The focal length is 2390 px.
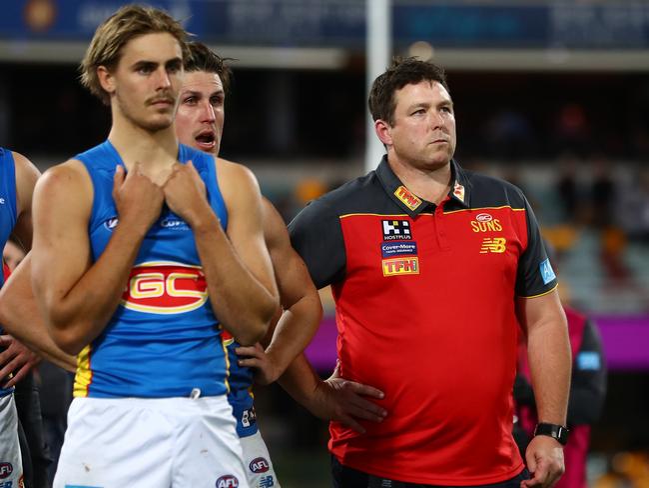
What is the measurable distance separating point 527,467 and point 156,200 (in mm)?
2528

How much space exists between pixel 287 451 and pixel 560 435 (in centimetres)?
2412

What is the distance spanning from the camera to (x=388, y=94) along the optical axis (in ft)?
28.5

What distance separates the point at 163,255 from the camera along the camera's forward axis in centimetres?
641

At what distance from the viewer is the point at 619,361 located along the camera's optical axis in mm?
25891

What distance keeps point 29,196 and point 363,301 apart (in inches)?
49.0

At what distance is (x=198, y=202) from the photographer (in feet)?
20.8

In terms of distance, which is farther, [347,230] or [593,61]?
[593,61]

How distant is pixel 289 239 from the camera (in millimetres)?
8352

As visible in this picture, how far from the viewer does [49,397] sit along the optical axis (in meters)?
10.4

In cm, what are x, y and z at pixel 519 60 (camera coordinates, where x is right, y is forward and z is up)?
(342, 4194, 321)

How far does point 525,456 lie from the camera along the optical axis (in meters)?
8.52

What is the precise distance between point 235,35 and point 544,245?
89.4 ft

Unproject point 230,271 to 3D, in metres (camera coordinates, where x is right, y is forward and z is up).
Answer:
(-0.25, 6.30, -0.07)

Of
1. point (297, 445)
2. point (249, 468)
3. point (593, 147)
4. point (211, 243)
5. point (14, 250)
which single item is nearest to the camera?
point (211, 243)

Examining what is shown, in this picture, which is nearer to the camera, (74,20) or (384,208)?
(384,208)

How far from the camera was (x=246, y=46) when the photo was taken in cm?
3787

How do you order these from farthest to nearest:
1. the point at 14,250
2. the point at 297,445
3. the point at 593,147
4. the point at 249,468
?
the point at 593,147
the point at 297,445
the point at 14,250
the point at 249,468

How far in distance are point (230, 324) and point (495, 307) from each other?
195 centimetres

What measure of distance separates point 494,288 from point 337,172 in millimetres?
30702

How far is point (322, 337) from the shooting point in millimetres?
24750

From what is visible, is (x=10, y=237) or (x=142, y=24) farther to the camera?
(x=10, y=237)

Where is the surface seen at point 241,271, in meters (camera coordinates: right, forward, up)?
(-0.22, 6.33, -0.07)
